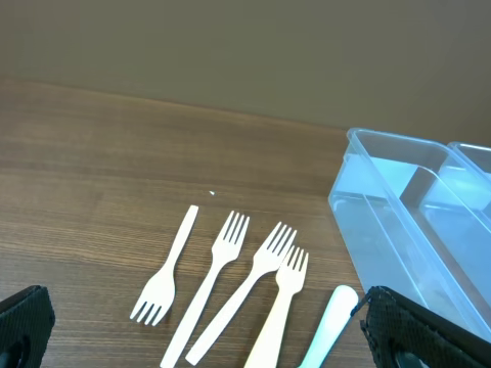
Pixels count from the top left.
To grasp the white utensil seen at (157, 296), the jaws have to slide left.
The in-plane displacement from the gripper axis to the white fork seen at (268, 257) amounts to 5.8 centimeters right and 14.1 centimeters down.
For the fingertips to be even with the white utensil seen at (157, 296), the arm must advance 13.6 centimeters.
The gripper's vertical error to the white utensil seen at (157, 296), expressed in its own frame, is 13.3 centimeters down.
